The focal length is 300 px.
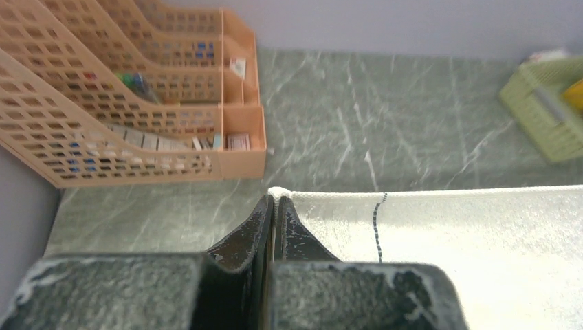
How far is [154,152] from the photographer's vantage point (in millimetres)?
406

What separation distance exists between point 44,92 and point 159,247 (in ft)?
0.794

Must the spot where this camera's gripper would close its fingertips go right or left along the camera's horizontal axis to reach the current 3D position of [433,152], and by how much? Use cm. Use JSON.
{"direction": "right", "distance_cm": 28.4}

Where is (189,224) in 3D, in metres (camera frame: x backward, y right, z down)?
(-0.452, -0.155, 0.088)

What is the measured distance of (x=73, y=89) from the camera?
0.391m

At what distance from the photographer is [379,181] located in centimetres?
52.8

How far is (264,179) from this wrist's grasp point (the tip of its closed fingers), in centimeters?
35.6

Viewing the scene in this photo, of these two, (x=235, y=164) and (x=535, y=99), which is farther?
(x=535, y=99)

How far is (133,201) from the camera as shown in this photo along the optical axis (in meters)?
0.459

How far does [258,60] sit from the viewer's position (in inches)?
25.20

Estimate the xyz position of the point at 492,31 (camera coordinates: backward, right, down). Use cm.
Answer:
(-67.5, 46.5, -31.1)

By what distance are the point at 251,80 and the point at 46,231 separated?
406mm

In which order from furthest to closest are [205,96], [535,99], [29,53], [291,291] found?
[535,99], [205,96], [29,53], [291,291]

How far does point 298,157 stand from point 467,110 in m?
0.403

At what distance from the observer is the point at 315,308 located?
0.100ft

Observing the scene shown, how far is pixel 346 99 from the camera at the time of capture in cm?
61.6

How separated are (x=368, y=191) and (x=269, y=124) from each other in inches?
8.58

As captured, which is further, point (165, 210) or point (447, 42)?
point (447, 42)

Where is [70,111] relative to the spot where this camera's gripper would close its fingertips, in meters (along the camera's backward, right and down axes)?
(-0.172, -0.235, -0.078)

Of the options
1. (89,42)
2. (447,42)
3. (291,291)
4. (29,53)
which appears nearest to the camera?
(291,291)

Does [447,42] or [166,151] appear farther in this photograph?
[447,42]

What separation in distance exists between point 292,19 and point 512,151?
527 millimetres

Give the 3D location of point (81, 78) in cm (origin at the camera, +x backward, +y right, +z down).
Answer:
(-37.8, -26.9, -11.4)

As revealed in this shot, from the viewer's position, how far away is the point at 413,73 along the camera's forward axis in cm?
67.9

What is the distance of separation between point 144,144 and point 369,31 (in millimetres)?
517

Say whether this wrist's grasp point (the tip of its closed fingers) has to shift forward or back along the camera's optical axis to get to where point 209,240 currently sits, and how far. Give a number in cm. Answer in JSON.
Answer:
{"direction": "forward", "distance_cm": 29.5}

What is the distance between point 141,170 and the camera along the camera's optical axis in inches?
17.40
